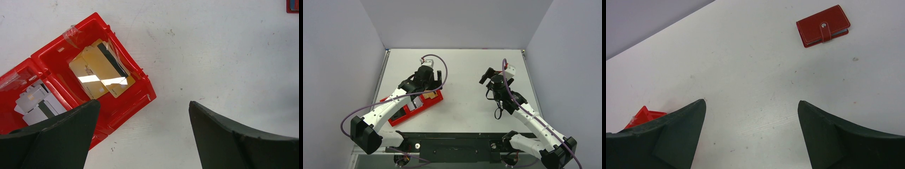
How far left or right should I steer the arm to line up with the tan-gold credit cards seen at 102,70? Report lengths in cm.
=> 8.8 left
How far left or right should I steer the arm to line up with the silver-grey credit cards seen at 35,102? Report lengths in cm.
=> 21.0 left
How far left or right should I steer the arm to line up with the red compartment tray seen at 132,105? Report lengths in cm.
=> 2.6 left
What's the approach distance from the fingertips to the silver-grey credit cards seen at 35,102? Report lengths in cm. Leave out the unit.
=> 7.3
